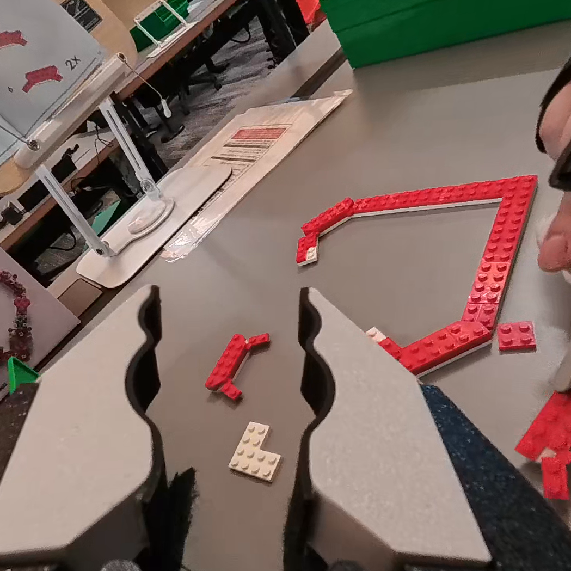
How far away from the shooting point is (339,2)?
568mm

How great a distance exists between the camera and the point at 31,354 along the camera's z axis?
1.477 feet

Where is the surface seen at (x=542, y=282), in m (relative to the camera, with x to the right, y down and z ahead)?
(0.140, 0.002, 0.266)

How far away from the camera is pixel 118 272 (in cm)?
52.1

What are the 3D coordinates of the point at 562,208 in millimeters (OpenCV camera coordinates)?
(112, -29, 204)

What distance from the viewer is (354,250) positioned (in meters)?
0.359

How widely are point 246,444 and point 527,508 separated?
0.693ft

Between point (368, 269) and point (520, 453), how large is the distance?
0.539ft

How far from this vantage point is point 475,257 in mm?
300

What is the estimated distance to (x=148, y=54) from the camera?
1.934 meters

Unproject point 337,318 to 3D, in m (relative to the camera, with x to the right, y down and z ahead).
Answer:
(0.013, 0.010, 0.119)

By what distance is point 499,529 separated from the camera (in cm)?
6.6

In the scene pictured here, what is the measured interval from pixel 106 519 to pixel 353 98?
0.574m

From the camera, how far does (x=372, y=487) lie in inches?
2.77

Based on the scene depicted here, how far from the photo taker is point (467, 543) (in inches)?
2.50
